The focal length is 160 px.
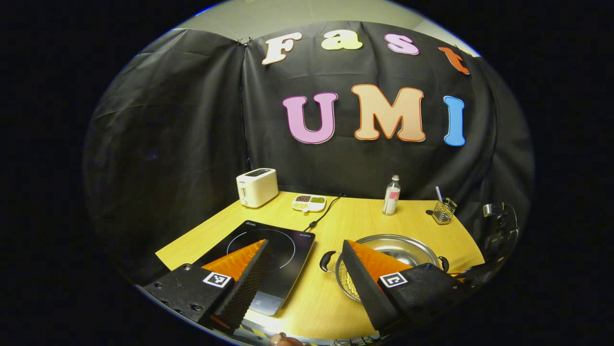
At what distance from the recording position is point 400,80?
483 millimetres

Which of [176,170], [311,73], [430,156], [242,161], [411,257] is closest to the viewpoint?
[411,257]

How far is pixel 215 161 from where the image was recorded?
700 mm

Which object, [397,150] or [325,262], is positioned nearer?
[325,262]

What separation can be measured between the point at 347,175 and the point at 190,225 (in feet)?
2.77

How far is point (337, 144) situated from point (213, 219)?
2.364 ft

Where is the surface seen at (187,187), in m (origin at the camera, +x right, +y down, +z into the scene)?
(-0.551, 0.057, 0.545)

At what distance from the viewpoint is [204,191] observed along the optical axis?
2.083 ft

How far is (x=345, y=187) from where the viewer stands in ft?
2.63

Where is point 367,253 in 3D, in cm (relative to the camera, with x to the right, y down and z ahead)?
(5.4, 7.9, 11.6)

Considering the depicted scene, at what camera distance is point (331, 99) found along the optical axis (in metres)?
0.66

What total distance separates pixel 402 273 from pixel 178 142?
80.4cm

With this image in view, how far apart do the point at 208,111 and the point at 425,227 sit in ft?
3.84

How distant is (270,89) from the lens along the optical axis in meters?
0.76

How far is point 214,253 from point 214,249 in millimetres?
16

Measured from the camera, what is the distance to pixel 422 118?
0.52m

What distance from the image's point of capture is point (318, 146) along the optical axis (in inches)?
30.73

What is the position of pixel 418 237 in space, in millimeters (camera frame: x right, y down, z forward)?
(398, 248, 403)

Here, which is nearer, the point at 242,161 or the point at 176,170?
the point at 176,170

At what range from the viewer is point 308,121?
747mm

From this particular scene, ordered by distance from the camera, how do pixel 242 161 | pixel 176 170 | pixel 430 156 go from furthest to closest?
pixel 242 161 > pixel 430 156 > pixel 176 170

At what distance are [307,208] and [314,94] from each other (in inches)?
24.98

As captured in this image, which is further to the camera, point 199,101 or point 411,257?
point 199,101
